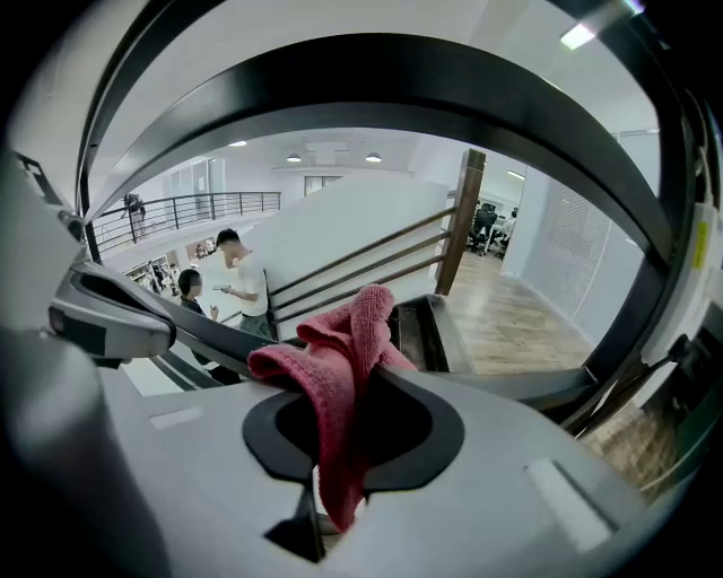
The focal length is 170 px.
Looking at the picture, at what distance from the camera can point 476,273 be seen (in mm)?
2065

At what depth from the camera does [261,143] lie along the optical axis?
13.741 feet

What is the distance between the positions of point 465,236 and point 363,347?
138.4 centimetres

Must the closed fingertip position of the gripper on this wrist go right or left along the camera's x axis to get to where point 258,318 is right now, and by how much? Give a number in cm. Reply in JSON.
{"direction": "left", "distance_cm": 110.2}

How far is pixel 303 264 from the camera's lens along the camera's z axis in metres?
1.62

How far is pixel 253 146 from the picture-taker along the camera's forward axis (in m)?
4.15

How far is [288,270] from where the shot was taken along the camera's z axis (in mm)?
1681

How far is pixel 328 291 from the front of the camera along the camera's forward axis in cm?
167.6

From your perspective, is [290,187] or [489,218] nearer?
[489,218]

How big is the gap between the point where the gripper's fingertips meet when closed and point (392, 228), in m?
1.34

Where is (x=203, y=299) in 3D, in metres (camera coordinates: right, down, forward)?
(-2.646, 0.296, 2.266)

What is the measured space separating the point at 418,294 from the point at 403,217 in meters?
0.68

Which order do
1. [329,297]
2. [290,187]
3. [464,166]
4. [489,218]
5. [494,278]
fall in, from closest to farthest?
[464,166]
[329,297]
[494,278]
[489,218]
[290,187]

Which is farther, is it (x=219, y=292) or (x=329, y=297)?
(x=219, y=292)

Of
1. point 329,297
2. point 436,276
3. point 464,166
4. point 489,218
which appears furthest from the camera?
point 489,218

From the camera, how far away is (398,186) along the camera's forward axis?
3.914 ft

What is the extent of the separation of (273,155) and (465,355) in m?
7.62

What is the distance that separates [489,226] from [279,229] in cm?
375.0

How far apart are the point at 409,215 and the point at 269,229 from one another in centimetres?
132.8

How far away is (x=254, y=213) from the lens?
5.43 metres

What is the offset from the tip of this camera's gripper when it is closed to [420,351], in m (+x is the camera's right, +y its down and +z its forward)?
(0.401, 0.398, 0.916)

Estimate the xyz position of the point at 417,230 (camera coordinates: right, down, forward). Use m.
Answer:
(0.457, -0.413, 1.287)

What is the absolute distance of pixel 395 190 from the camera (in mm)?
1206

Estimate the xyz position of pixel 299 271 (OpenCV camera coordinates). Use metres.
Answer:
(-0.609, -0.110, 1.657)

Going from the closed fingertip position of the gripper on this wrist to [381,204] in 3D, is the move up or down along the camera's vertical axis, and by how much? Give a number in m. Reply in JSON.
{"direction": "up", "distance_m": 0.668}

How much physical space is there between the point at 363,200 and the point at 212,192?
597.0cm

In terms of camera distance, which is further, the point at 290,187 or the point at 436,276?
the point at 290,187
